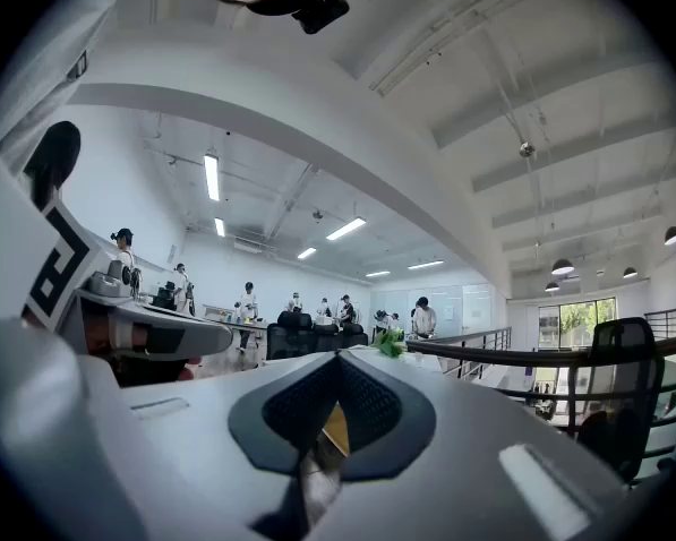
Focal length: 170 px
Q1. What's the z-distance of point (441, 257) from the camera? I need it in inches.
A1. 192 inches.

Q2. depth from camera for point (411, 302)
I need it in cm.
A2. Looks like 537 centimeters.

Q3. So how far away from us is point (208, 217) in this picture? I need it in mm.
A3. Close to 4215 millimeters.

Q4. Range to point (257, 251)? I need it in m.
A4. Around 5.32 meters.

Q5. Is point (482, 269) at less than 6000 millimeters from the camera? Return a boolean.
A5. True

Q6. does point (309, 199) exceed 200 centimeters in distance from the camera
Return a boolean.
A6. True

